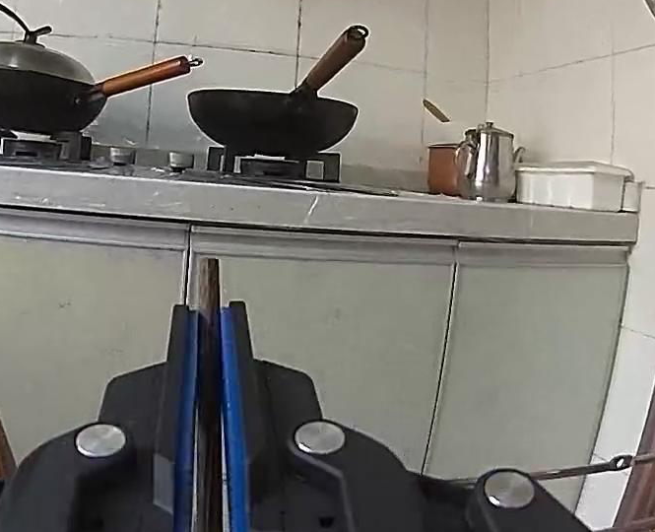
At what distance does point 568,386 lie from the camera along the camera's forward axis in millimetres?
1021

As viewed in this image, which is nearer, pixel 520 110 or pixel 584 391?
pixel 584 391

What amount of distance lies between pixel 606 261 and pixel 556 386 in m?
0.231

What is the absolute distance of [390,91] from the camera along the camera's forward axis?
143.0cm

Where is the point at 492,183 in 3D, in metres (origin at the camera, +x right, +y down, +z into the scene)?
(0.335, -0.155, 1.184)

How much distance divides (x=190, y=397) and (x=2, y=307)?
75.6cm

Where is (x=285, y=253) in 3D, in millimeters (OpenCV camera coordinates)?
(-58, -17, 830)

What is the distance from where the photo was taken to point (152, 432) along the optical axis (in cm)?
8.6

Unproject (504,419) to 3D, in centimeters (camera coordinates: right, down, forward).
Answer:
(30.7, 26.4, 98.8)

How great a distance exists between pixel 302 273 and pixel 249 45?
0.711 m

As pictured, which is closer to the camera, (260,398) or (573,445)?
(260,398)

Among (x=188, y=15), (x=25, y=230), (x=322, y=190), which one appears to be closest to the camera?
(x=25, y=230)

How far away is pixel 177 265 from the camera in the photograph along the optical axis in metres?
0.790

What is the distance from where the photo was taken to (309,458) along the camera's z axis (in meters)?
0.081

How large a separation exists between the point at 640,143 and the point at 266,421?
1.108 metres

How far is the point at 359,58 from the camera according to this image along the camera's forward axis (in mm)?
1397

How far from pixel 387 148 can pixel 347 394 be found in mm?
735

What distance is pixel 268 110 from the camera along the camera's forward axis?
3.192ft

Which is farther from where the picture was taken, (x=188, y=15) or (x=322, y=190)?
(x=188, y=15)

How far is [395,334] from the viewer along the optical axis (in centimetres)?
89.9

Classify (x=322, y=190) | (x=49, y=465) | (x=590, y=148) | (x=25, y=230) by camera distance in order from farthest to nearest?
1. (x=590, y=148)
2. (x=322, y=190)
3. (x=25, y=230)
4. (x=49, y=465)

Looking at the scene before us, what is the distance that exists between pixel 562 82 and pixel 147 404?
1.303 m

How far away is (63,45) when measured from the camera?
118.9 centimetres
